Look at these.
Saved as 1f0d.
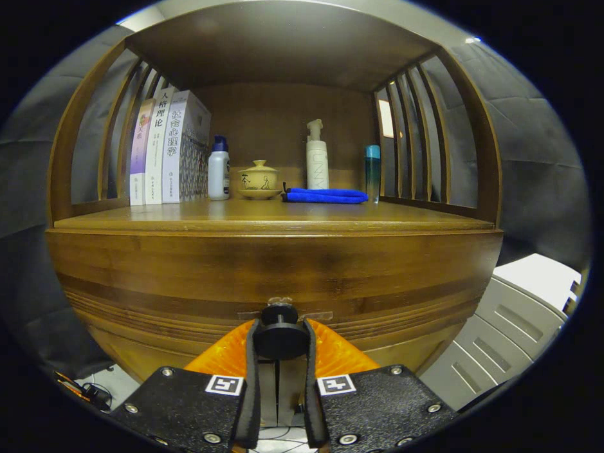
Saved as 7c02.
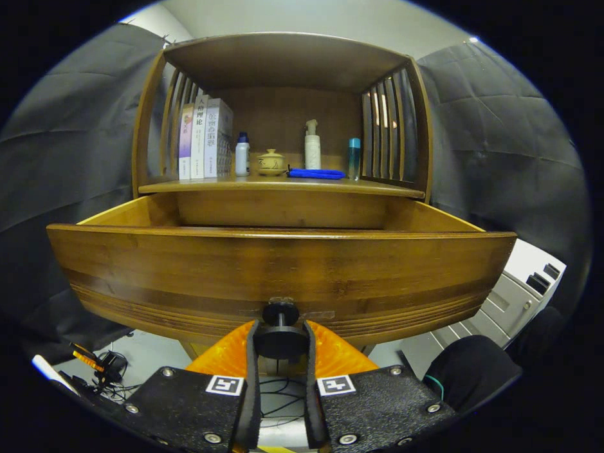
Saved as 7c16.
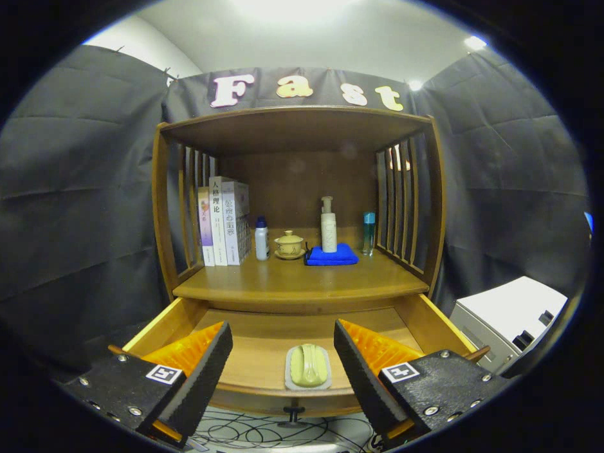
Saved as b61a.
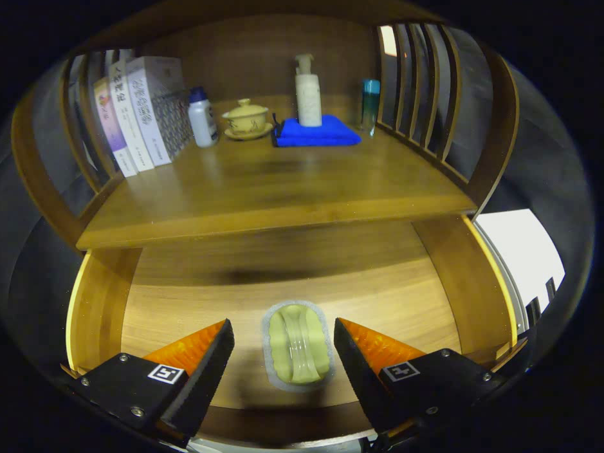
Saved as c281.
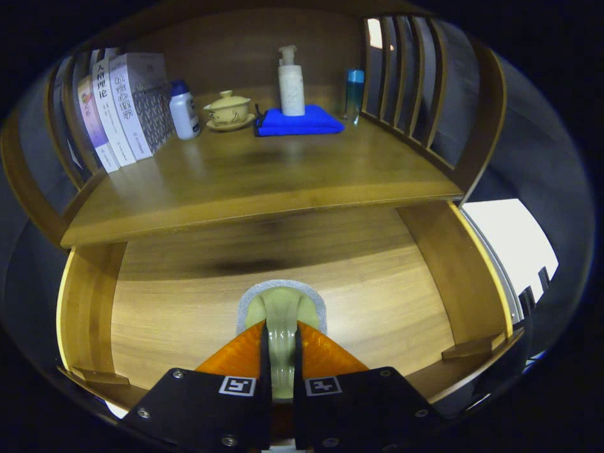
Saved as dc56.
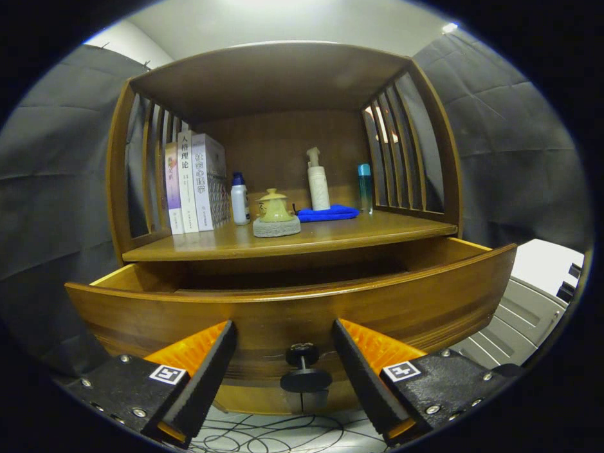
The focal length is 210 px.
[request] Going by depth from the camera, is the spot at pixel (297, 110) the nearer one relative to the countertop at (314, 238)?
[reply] No
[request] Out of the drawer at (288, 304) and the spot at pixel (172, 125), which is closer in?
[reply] drawer at (288, 304)
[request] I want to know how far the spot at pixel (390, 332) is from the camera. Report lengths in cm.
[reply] 14
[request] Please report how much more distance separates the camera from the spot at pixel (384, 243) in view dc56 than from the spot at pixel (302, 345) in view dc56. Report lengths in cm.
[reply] 13
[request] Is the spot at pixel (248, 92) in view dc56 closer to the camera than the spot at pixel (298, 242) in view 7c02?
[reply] No
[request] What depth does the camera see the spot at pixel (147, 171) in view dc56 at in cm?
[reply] 32
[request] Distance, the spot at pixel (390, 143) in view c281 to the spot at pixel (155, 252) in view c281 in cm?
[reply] 42
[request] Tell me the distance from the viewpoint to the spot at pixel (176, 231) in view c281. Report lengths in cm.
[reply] 17
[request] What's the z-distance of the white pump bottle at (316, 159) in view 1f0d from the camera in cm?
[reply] 40
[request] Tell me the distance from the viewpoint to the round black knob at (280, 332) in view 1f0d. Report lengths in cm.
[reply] 12
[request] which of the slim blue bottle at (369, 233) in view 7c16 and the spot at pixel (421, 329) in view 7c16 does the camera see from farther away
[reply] slim blue bottle at (369, 233) in view 7c16
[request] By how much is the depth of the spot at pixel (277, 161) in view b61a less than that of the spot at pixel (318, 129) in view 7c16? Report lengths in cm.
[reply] 14
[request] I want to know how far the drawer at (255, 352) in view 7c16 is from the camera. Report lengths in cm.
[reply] 31
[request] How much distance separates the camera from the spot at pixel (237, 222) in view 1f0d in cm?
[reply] 15
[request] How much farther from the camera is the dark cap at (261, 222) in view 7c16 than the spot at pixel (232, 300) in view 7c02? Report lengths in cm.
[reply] 41
